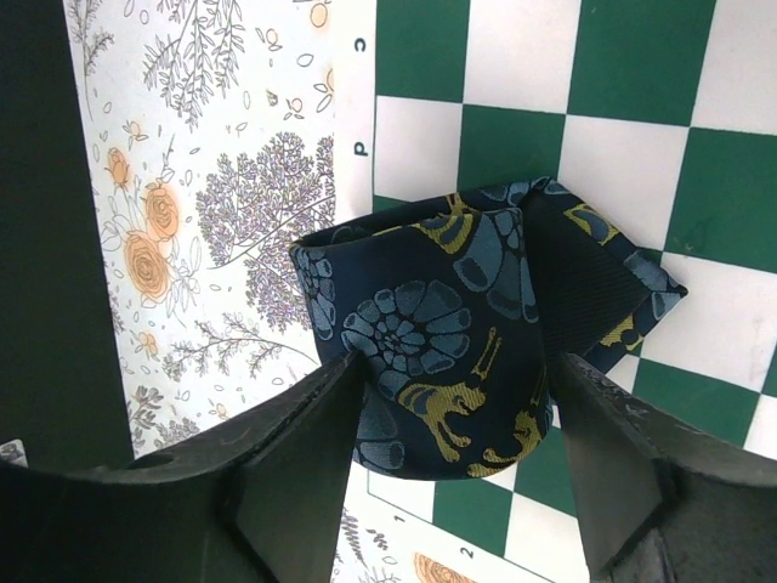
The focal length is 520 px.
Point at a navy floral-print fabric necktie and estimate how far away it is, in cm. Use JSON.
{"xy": [470, 282], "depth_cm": 13.6}
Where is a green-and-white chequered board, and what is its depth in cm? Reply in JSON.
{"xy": [755, 124], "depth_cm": 14.1}
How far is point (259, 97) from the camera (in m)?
0.223
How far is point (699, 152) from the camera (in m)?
0.149
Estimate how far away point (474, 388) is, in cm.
13.8
